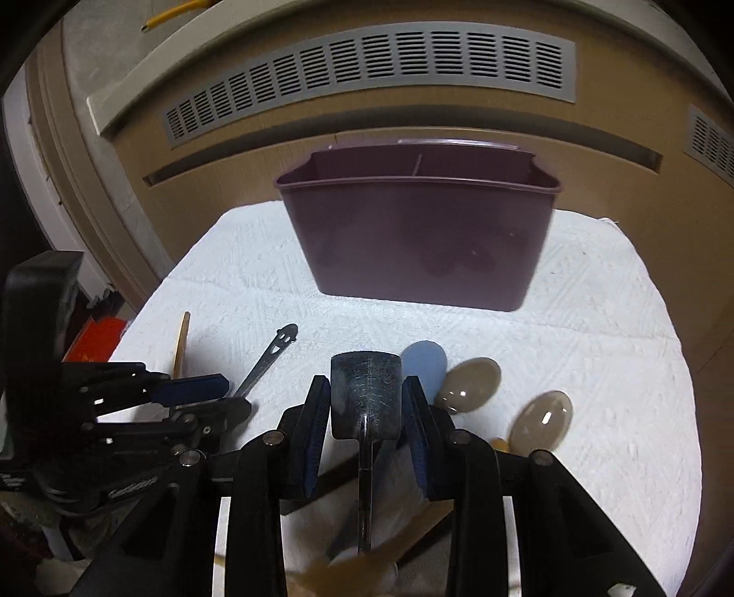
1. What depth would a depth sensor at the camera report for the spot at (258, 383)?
19.3 centimeters
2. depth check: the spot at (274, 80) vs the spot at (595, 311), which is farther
the spot at (274, 80)
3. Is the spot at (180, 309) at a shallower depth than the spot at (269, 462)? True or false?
false
